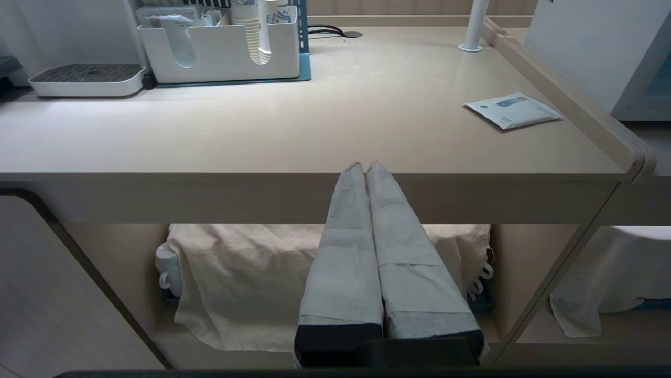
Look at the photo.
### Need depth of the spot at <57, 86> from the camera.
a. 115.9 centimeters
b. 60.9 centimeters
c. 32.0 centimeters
b.

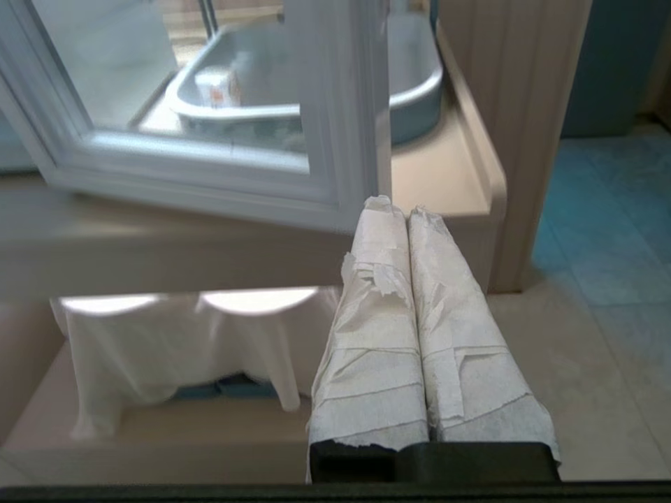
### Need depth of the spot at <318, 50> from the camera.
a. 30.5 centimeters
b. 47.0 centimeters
a.

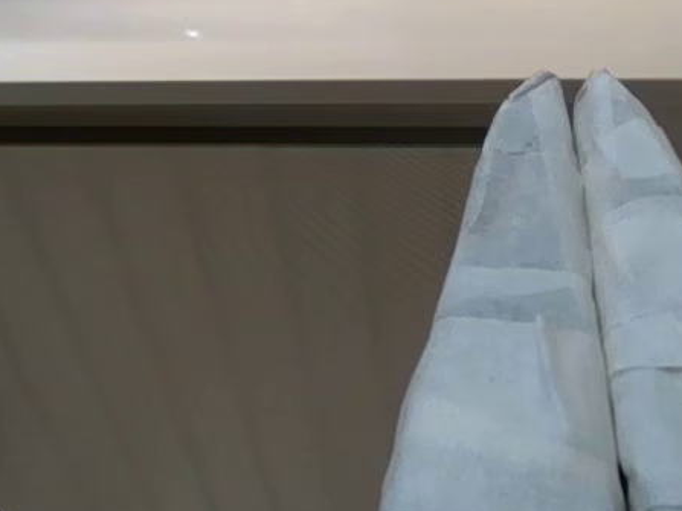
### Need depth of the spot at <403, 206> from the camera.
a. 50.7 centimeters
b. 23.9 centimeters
a.

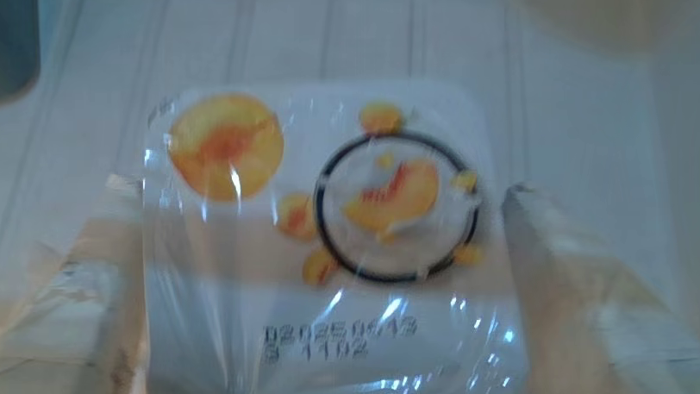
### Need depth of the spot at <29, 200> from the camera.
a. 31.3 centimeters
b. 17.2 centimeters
b.

